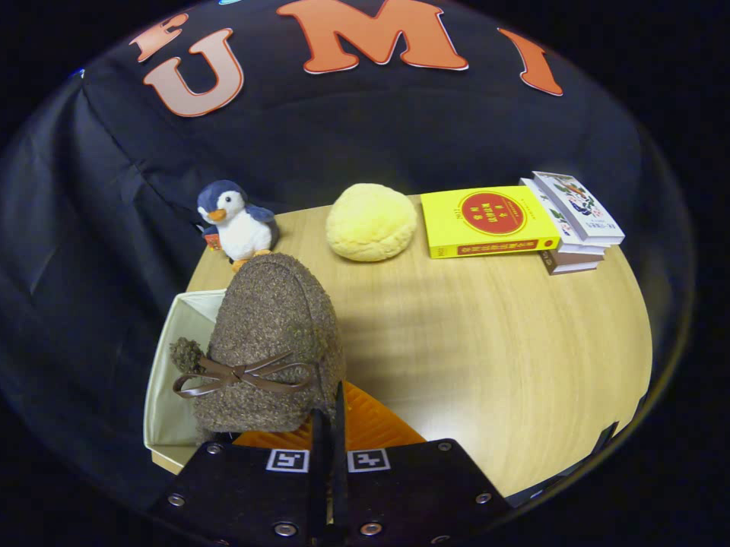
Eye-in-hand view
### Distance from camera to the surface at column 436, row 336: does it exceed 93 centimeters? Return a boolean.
False

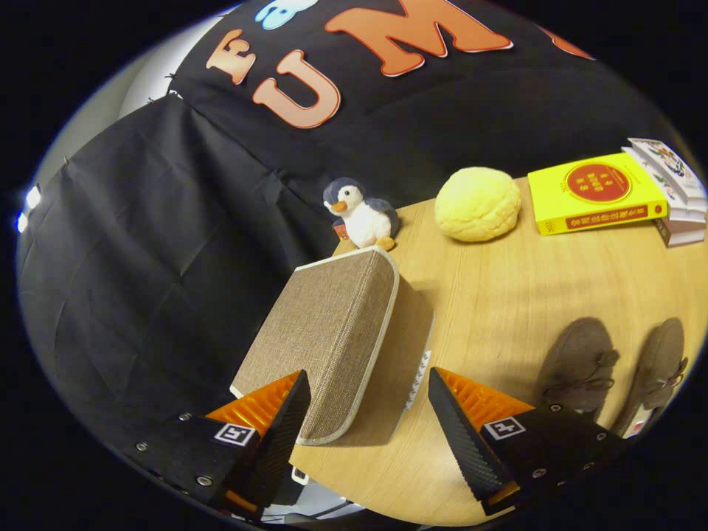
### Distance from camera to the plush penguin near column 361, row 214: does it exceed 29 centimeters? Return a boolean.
True

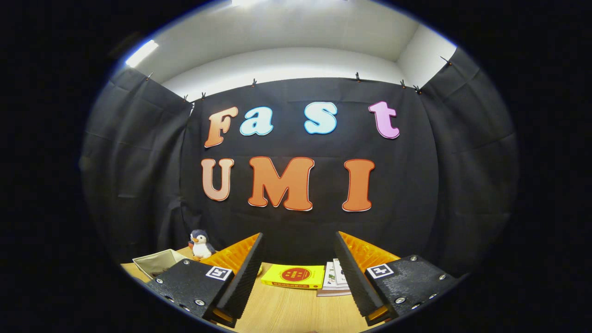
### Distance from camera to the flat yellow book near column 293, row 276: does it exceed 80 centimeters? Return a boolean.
False

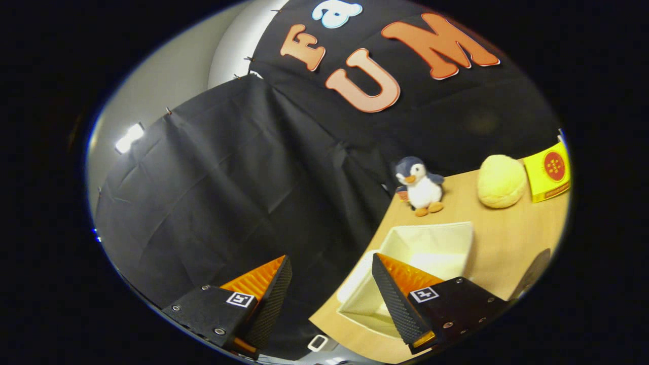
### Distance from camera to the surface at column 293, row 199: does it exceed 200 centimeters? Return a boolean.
False

